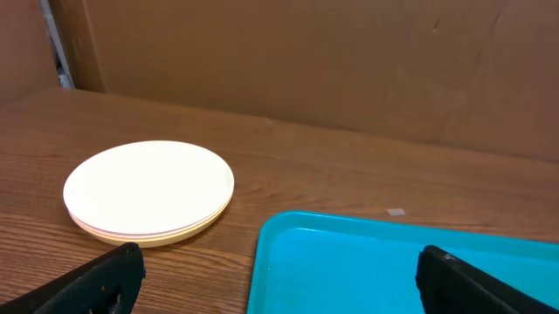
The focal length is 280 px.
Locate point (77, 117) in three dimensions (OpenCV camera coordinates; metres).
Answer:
(-0.371, -0.075, 0.512)

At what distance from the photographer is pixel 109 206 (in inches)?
12.79

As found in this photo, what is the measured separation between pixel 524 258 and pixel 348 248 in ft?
0.749

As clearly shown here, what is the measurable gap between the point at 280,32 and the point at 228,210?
35.7 centimetres

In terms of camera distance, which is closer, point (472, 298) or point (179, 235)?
point (472, 298)

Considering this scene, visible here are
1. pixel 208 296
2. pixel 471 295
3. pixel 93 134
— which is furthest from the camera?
pixel 93 134

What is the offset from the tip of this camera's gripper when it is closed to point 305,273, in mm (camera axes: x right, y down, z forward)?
(26, 84, 193)

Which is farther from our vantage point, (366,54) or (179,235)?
(366,54)

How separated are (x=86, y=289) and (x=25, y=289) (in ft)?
0.830

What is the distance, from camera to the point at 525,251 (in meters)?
0.351

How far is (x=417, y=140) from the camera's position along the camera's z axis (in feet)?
2.055

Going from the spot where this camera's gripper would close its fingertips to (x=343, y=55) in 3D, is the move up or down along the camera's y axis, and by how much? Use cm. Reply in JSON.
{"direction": "up", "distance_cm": 23.2}

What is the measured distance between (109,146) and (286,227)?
1.038 ft

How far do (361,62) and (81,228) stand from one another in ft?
1.688

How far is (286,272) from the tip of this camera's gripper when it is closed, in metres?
0.208

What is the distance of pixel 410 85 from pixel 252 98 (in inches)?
12.65

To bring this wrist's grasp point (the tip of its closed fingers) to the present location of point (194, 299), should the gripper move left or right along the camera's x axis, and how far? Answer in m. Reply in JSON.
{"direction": "left", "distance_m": 0.076}

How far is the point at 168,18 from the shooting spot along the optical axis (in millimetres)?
540

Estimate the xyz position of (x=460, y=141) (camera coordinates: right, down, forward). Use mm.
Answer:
(395, -36, 618)

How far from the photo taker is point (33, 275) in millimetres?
250

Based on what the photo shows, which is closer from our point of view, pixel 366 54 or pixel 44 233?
pixel 44 233

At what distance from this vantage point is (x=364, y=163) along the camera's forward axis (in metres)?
0.506

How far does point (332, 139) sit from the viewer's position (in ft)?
1.882

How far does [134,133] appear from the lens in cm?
49.3

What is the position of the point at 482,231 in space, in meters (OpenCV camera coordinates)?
(0.277, 0.101, 0.386)

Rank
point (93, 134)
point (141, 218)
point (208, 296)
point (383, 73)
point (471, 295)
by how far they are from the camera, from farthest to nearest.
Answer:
1. point (383, 73)
2. point (93, 134)
3. point (141, 218)
4. point (208, 296)
5. point (471, 295)

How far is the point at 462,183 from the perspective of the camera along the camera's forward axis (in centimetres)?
49.1
